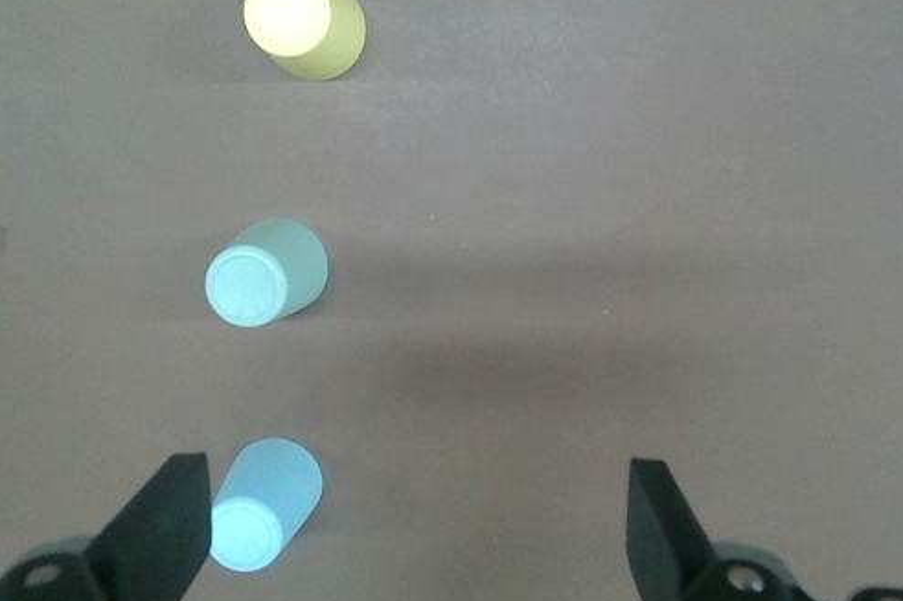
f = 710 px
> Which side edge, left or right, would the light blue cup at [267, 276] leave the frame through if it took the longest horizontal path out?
right
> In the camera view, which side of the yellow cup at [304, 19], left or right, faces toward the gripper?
right
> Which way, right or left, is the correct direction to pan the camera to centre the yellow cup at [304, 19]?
left
